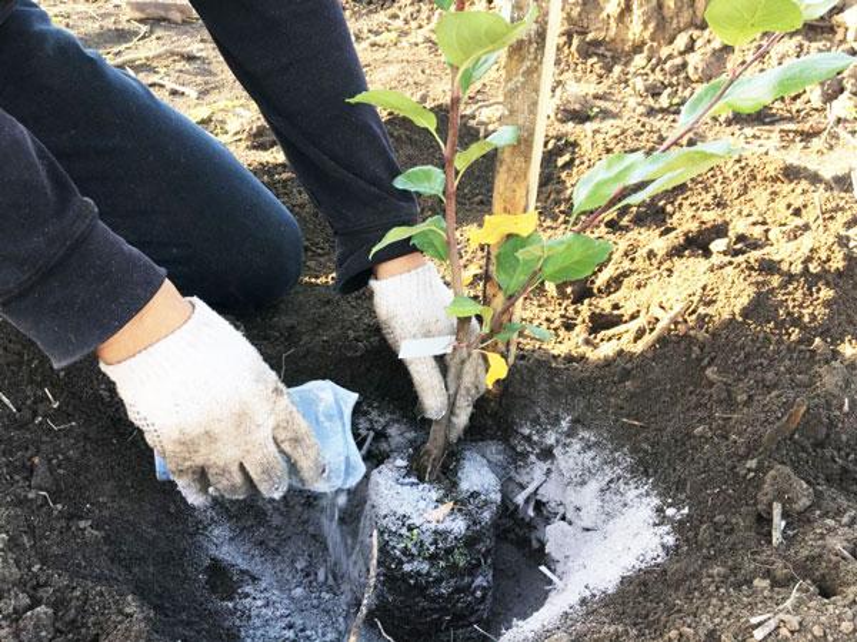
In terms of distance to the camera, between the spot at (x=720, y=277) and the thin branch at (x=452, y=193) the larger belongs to the spot at (x=720, y=277).
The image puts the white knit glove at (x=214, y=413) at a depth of one hundred ten centimetres.
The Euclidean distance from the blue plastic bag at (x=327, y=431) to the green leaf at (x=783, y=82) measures fifty-five centimetres.
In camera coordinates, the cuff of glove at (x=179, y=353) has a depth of one hundred eight centimetres.
